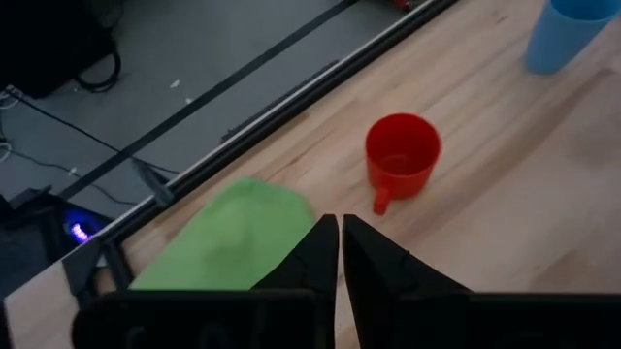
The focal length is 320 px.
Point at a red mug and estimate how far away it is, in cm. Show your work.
Location: (402, 154)
Edge pixels: (400, 113), (407, 198)
Apparent size = √((407 - 400)² + (198 - 113)²) = 85 px
Actual size ≈ 10.6 cm
Distance = focal length × actual size / apparent size = 320 × 10.6 / 85 = 39.9 cm
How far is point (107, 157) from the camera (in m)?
1.663
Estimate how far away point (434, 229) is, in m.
0.407
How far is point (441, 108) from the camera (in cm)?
48.0
